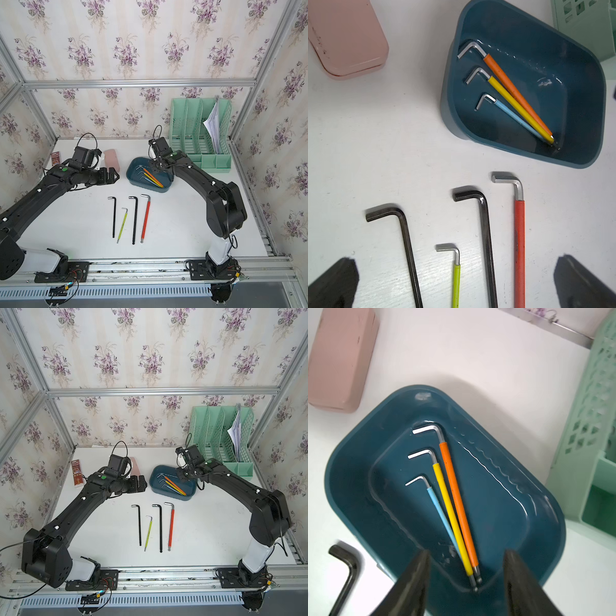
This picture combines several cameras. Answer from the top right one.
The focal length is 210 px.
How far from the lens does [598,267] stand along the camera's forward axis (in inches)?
15.41

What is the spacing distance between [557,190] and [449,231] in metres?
0.198

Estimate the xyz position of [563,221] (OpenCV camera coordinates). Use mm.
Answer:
(171, 106, 361)

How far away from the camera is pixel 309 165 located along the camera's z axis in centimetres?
21.7

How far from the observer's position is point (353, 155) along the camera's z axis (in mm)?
235

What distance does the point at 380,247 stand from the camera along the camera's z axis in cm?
24.3

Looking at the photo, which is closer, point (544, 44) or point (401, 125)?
point (401, 125)

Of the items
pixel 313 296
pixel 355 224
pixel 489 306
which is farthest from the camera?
pixel 489 306

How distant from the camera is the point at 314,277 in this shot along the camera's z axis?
21.7 cm

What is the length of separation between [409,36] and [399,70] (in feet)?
0.145

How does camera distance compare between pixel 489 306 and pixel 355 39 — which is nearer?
pixel 355 39

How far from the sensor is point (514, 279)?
317mm

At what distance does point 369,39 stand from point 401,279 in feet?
0.845

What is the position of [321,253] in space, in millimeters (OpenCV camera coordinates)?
(-147, 97, 220)

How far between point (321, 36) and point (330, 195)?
153 mm

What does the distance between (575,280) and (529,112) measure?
26.8cm

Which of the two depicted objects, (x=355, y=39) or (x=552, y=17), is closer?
(x=355, y=39)

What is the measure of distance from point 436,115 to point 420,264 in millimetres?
177

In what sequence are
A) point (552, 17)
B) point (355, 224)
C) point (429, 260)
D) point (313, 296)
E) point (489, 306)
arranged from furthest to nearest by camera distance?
point (552, 17) > point (489, 306) > point (429, 260) > point (355, 224) > point (313, 296)

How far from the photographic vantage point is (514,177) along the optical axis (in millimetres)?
313

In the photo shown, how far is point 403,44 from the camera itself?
0.261 metres

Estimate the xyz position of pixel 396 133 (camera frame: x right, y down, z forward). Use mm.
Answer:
(-81, -24, 254)

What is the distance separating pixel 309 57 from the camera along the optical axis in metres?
0.220
